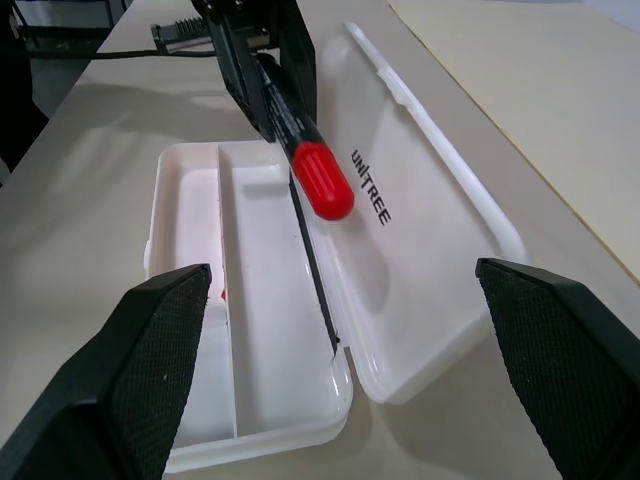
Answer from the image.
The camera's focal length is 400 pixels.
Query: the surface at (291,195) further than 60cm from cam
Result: Nope.
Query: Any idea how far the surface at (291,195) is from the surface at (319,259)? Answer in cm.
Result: About 6.3cm.
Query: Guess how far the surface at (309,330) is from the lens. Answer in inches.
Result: Maybe 7.7in.
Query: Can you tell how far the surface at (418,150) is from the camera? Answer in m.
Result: Its depth is about 0.151m.
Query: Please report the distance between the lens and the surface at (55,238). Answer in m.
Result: Roughly 0.235m from the viewpoint.
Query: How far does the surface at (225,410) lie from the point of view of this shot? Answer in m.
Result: I'd estimate 0.167m.
